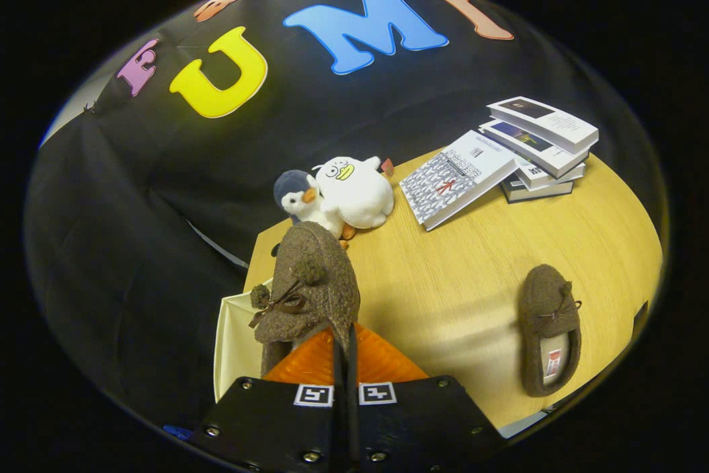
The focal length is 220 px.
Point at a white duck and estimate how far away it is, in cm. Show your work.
Location: (356, 190)
Edges: (325, 199), (390, 184)
Size in pixels = sqrt((390 - 325)^2 + (199 - 184)^2) = 67 px
Real size: about 14.8 cm
Distance from the camera = focal length * real size / size in pixels = 220 * 14.8 / 67 = 48.6 cm
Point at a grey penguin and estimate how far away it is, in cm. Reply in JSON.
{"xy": [297, 198], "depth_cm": 42.9}
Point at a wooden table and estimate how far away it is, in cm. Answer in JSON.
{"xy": [446, 285], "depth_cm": 34.5}
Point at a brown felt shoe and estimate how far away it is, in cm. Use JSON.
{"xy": [310, 285], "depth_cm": 14.7}
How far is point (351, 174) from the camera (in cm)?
45.1
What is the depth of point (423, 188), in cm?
45.2
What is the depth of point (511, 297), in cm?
26.7
